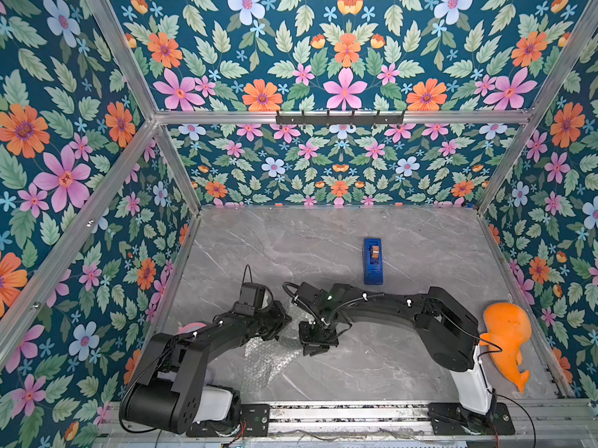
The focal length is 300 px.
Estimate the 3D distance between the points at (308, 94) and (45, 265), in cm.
76.8
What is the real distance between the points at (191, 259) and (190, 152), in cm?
38.2
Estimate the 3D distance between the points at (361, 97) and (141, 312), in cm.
94.5
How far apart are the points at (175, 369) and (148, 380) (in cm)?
4.8
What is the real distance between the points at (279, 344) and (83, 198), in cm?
61.1
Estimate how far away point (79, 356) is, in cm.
69.5
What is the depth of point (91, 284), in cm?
73.2
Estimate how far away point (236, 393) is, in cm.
67.4
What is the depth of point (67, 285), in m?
0.666
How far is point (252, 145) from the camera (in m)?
1.046
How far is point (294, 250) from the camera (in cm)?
108.5
